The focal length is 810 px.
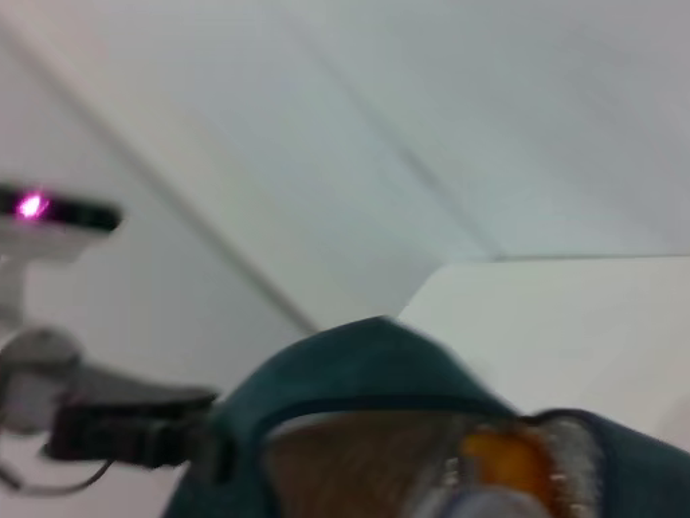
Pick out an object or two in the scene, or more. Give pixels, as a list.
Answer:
- banana (508, 458)

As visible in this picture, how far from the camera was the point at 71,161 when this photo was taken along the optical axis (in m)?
1.16

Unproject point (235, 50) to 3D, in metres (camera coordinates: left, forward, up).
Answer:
(0.101, 0.758, 0.194)

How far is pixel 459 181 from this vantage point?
0.70 metres

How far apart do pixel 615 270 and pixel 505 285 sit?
0.395ft

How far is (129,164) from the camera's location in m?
1.19

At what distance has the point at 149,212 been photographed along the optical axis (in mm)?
1199

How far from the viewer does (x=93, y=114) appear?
1168 millimetres

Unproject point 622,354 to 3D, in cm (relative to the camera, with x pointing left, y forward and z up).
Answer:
(-18.9, 55.2, -6.6)

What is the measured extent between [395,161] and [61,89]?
2.026 ft

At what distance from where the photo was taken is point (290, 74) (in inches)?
28.58

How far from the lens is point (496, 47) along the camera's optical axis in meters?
0.52

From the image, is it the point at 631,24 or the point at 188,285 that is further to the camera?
the point at 188,285

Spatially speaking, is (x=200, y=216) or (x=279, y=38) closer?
(x=279, y=38)

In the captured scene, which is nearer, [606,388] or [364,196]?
[606,388]

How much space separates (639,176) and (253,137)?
483 mm

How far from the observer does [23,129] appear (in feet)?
3.72

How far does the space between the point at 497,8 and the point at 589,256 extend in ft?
0.85
